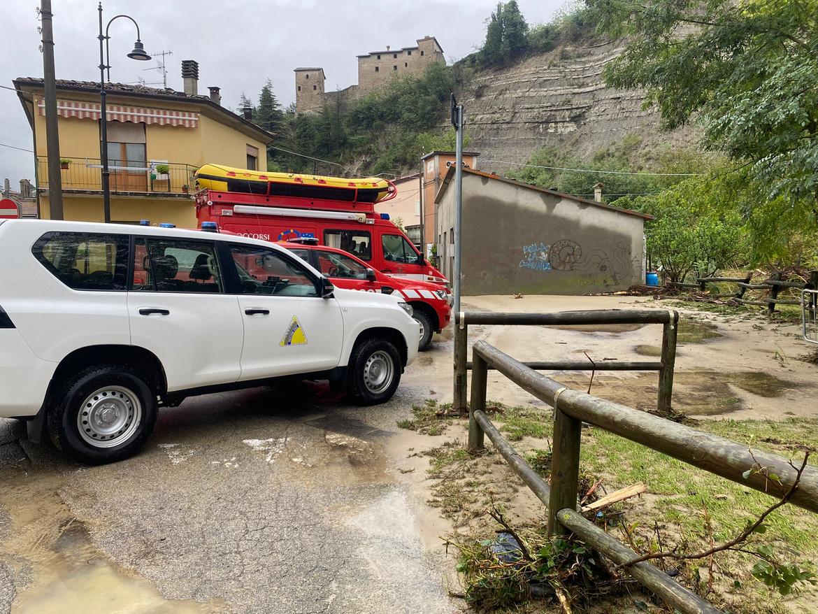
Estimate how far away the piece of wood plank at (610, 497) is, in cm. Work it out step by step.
Edge pixels: (581, 511), (645, 485)
Physical size ≈ 38.0 cm
Size in the image = √((645 - 581)² + (511 - 485)²) = 69 px
Focal length ≈ 550 px
Depth = focal length × physical size / size in the image = 550 × 38.0 / 69 = 302.9 cm
